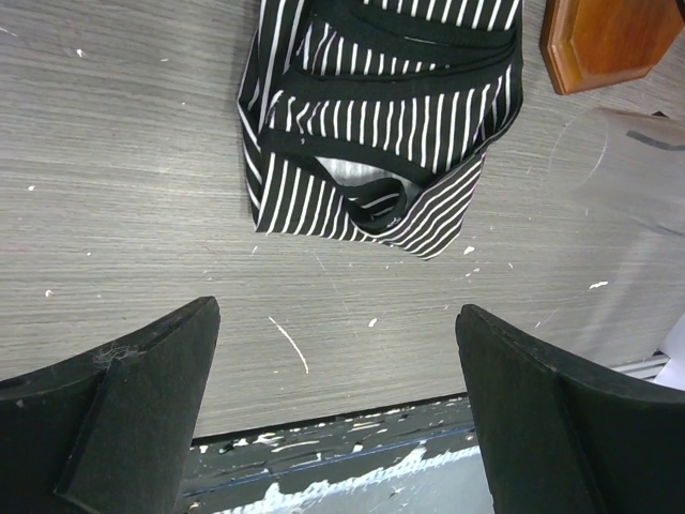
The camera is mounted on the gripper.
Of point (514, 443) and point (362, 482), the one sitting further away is point (362, 482).
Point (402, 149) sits 271 mm from the camera.
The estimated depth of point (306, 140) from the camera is 229 mm.
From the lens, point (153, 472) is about 100 mm away.
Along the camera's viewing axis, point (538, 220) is 390 mm out.
